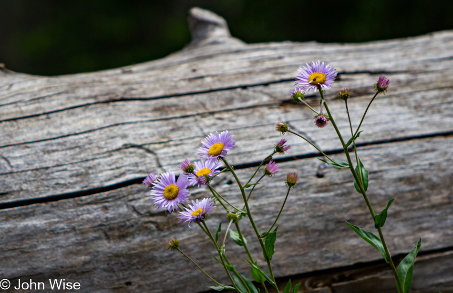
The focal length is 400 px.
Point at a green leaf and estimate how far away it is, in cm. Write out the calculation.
Position in the image: (370, 239)
Edge pixels: (344, 221), (388, 258)
Apparent span = √((388 - 344)² + (258 - 221)²) = 57 px
Real span ≈ 5.4 cm
Distance = focal length · real span / apparent span = 400 · 5.4 / 57 = 37.9 cm
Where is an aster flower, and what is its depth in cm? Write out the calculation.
Position in the image: (315, 76)
Edge pixels: (296, 79), (336, 73)
Apparent span = √((336 - 296)² + (79 - 73)²) = 40 px
Real span ≈ 3.6 cm
Distance = focal length · real span / apparent span = 400 · 3.6 / 40 = 36.0 cm
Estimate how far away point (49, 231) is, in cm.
55.1
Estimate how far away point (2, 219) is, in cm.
55.0
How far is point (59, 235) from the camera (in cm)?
55.0
